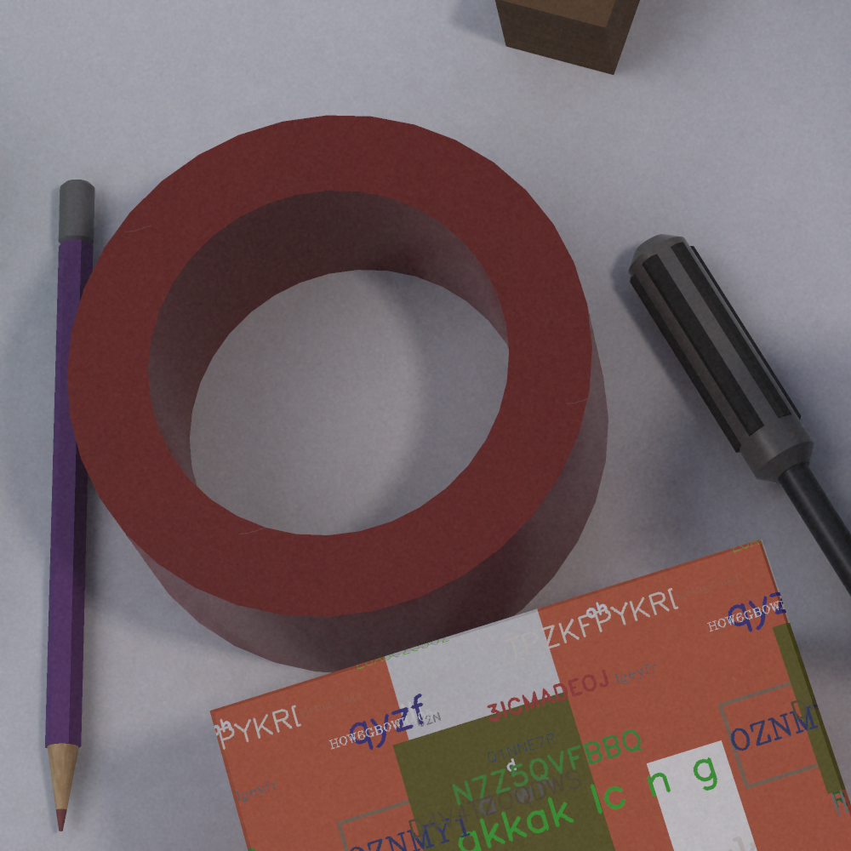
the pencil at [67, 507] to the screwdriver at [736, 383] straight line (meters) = 0.15
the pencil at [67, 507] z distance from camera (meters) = 0.78
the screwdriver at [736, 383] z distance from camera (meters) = 0.76
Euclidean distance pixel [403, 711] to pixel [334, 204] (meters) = 0.13
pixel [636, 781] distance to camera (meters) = 0.67
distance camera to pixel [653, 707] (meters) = 0.68
